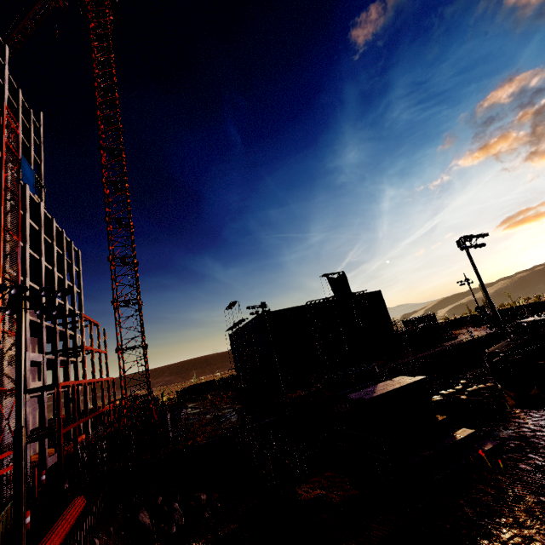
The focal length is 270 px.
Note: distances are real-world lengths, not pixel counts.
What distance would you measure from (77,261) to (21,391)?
47.0m

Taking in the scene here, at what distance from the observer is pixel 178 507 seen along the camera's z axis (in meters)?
18.8

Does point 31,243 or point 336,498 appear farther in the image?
point 31,243

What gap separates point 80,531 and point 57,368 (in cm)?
2576

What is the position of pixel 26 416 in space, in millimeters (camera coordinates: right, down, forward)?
(-23455, 13780, 26016)

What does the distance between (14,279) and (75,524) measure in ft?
58.2

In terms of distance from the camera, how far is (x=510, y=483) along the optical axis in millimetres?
9516

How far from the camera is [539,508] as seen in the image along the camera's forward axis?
323 inches

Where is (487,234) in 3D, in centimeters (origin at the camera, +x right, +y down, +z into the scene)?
(1761, -310, 2231)

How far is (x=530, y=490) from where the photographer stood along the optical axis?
898cm

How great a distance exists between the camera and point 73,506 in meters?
15.1

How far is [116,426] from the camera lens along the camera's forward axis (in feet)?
103

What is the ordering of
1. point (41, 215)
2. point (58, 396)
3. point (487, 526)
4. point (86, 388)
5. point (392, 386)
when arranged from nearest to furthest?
point (487, 526)
point (392, 386)
point (58, 396)
point (86, 388)
point (41, 215)

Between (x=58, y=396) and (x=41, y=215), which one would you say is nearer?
(x=58, y=396)

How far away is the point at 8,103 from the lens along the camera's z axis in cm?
4241

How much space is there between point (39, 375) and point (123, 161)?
26665 millimetres

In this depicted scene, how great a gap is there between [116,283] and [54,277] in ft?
42.9

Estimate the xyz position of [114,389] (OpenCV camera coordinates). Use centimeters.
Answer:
(-2643, 1959, 4559)

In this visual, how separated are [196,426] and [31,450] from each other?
22534 millimetres

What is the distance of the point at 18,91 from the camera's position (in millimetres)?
44281

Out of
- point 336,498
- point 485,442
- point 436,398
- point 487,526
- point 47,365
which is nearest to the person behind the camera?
point 487,526

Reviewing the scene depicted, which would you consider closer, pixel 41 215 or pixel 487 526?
pixel 487 526

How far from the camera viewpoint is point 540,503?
8391 mm
